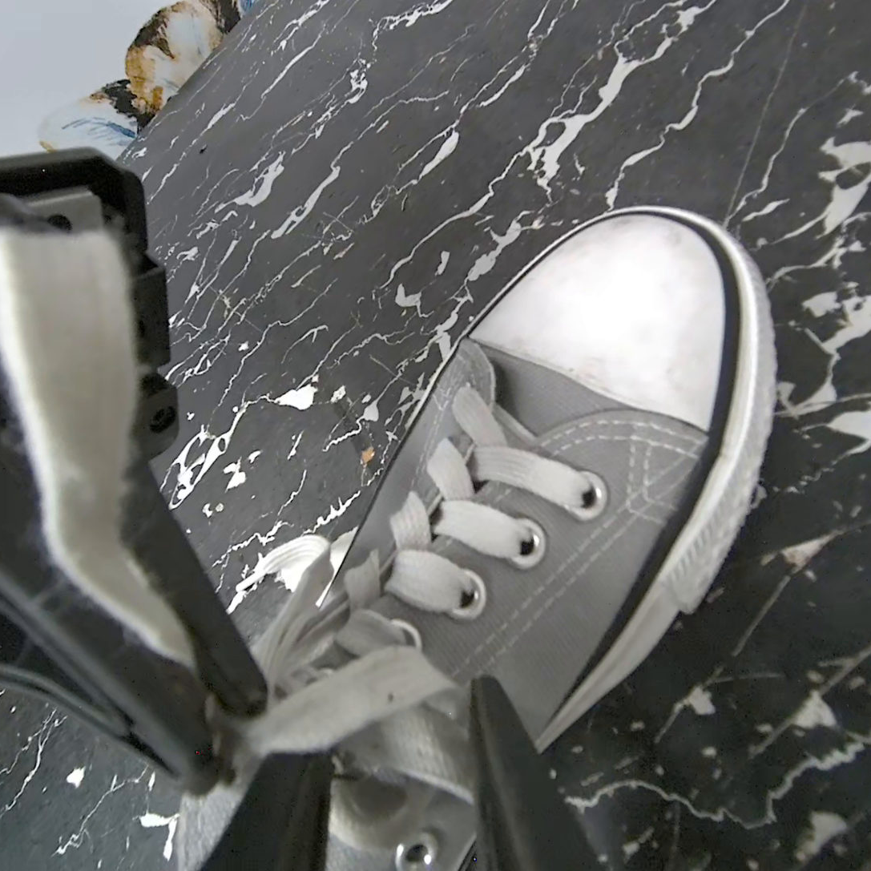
<question>In the camera image, with column numbers increasing rightward, does the white toe cap @ (614, 312) have a larger or smaller column number than the gripper?</question>
<answer>larger</answer>
<question>From the camera's view, which side of the white toe cap @ (614, 312), right or left, is farther from the gripper?</question>
<answer>right</answer>
